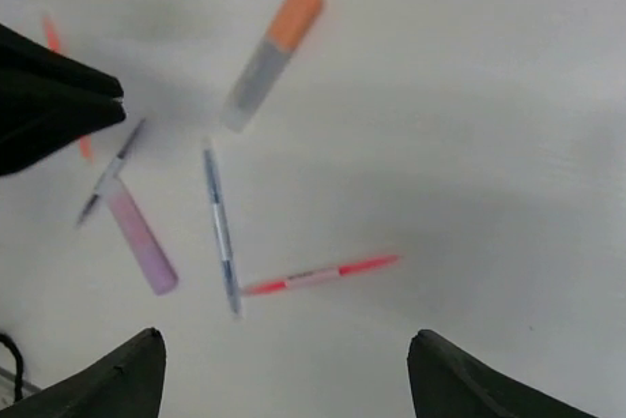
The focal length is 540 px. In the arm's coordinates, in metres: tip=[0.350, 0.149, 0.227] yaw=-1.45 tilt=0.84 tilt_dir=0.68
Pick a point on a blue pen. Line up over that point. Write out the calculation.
Blue pen: at (222, 234)
Going straight down, the gripper lands at: (475, 239)
Gap right in the picture ≈ -0.206 m
Gap up in the picture ≈ -0.008 m
Picture right, in the arm's axes = (cos(yaw), sin(yaw)) = (cos(-1.45), sin(-1.45)) = (0.121, -0.993)
Picture up, in the arm's axes = (-sin(yaw), cos(yaw)) = (0.993, 0.121)
Move = gap right × picture right + gap up × picture up = -0.206 × (0.121, -0.993) + (-0.008) × (0.993, 0.121) = (-0.033, 0.204) m
New position = tip + move = (0.350, 0.149) + (-0.033, 0.204) = (0.317, 0.353) m
Distance to move = √((-0.033)² + 0.204²) = 0.207 m
Already lined up (within 0.02 m)? 0.207 ≥ 0.02, so no
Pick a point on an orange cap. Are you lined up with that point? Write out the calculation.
Orange cap: at (304, 3)
Going straight down, the gripper lands at: (475, 239)
Gap right in the picture ≈ -0.119 m
Gap up in the picture ≈ 0.159 m
Picture right, in the arm's axes = (cos(yaw), sin(yaw)) = (cos(-1.45), sin(-1.45)) = (0.121, -0.993)
Picture up, in the arm's axes = (-sin(yaw), cos(yaw)) = (0.993, 0.121)
Move = gap right × picture right + gap up × picture up = -0.119 × (0.121, -0.993) + 0.159 × (0.993, 0.121) = (0.143, 0.137) m
New position = tip + move = (0.350, 0.149) + (0.143, 0.137) = (0.493, 0.286) m
Distance to move = √(0.143² + 0.137²) = 0.198 m
Lined up (within 0.02 m)? 0.198 ≥ 0.02, so no
